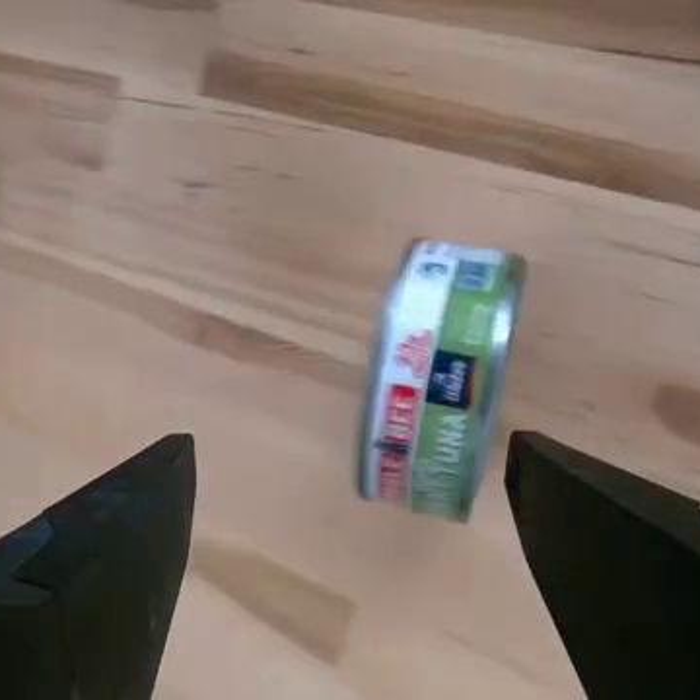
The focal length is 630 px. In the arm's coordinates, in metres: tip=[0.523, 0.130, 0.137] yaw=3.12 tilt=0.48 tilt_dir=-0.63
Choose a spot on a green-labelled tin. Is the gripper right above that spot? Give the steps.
Green-labelled tin: pixel (446, 407)
Spot straight below the gripper: (426, 406)
Offset right in the picture ≈ 0.005 m
Offset up in the picture ≈ 0.000 m
Picture right, in the arm's axes = (cos(yaw), sin(yaw)) = (cos(3.12), sin(3.12)) = (-1.000, 0.022)
Picture up, in the arm's axes = (-sin(yaw), cos(yaw)) = (-0.022, -1.000)
Move = offset right * picture right + offset up * picture up = 0.005 * (-1.000, 0.022) + 0.000 * (-0.022, -1.000) = (-0.005, 0.000) m
Target = tip + move = (0.523, 0.130) + (-0.005, 0.000) = (0.518, 0.130) m
Length of the move = sqrt((-0.005)^2 + 0.000^2) = 0.005 m
Lined up (within 0.02 m)? 0.005 < 0.02, so yes
